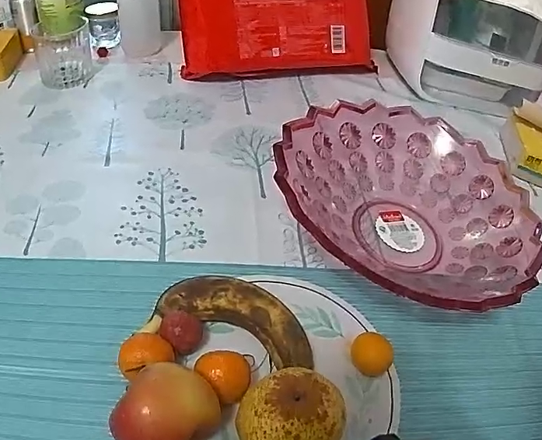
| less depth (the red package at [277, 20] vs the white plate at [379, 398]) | the white plate |
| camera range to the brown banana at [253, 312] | 360 mm |
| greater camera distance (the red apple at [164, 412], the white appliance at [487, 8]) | the white appliance |
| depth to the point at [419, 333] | 403 mm |
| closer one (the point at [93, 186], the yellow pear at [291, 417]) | the yellow pear at [291, 417] |
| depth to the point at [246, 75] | 660 mm |
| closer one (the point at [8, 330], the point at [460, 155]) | the point at [8, 330] |
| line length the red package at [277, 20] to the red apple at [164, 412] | 537 mm |
